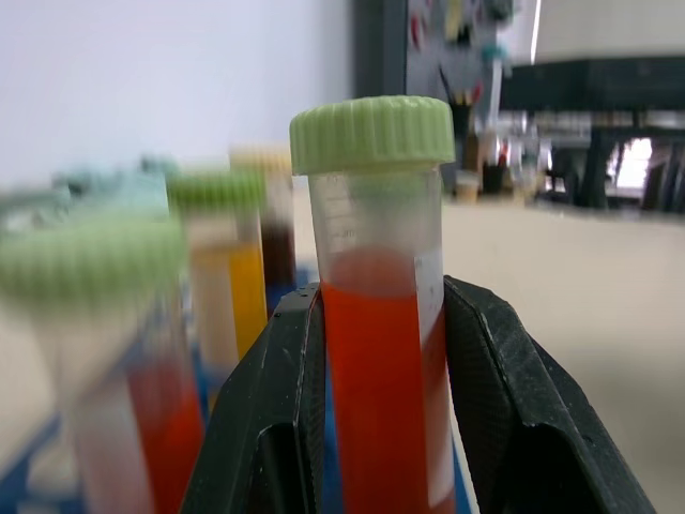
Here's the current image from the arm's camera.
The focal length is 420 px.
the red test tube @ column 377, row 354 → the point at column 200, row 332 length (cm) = 9.9
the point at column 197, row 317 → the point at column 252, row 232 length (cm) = 4.0
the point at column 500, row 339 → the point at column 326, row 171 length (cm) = 4.2
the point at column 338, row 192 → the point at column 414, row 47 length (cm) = 111.4
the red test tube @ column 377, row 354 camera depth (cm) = 8.2
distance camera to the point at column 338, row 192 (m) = 0.079
